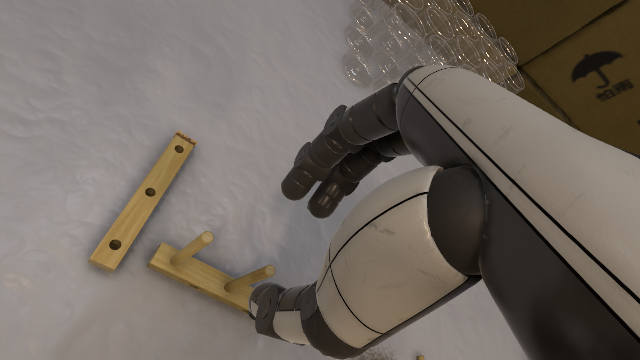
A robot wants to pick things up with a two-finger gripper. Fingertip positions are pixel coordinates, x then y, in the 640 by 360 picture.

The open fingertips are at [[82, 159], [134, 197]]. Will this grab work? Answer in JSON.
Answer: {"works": false, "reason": "finger_hits_object"}

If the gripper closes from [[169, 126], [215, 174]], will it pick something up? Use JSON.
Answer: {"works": false, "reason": "off_balance"}

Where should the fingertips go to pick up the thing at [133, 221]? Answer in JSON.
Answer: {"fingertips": [[124, 184], [169, 208]]}

